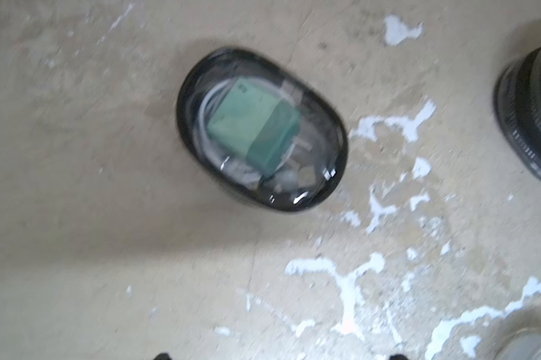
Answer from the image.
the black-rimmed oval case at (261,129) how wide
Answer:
10.2 centimetres
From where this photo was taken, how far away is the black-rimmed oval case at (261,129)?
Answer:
16.9 centimetres
